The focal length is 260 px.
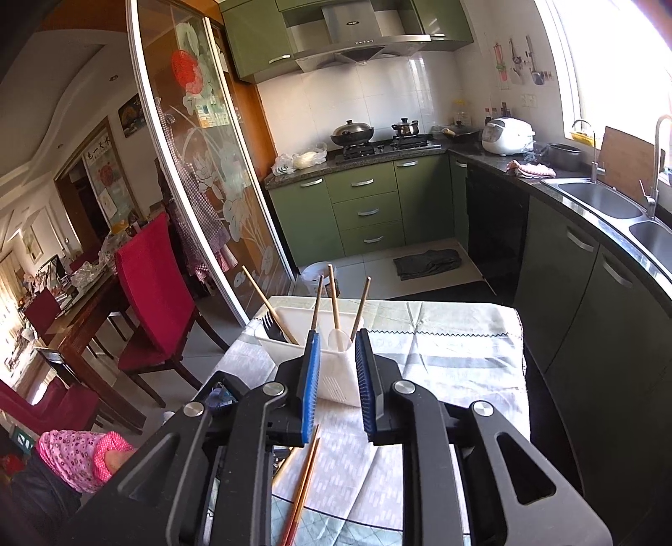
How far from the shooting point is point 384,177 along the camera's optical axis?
5.248ft

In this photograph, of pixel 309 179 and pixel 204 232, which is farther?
pixel 309 179

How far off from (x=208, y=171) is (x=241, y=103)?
2.978 ft

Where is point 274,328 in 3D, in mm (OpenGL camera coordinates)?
(-87, -74, -368)

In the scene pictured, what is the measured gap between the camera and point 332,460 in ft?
0.998

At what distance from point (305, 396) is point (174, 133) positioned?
1.111 meters

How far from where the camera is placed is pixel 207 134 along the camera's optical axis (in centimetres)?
102.1

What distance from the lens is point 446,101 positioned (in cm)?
167.1

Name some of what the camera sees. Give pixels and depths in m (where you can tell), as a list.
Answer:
- black fork [273, 330]: 0.366 m
- red upholstered chair [151, 286]: 0.929 m
- white spoon [337, 338]
- holder [336, 377]: 0.319 m

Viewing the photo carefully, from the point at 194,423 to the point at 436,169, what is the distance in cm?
181.5

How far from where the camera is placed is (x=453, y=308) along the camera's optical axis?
18.97 inches

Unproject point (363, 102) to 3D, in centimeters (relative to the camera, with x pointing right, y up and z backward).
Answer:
(24.0, 141.4, -174.4)

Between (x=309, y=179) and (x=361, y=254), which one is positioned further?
(x=361, y=254)

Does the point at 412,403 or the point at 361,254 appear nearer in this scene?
the point at 412,403

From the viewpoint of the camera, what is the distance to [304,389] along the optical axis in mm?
79

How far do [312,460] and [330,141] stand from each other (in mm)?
2153

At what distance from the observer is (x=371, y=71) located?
1582mm

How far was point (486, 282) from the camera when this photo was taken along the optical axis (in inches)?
56.27
